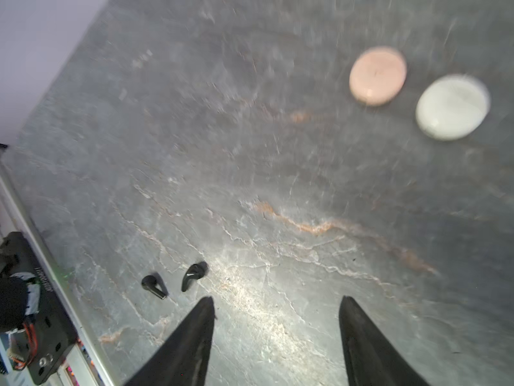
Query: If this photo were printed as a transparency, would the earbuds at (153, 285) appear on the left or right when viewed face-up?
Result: left
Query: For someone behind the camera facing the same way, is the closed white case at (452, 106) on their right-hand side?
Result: yes
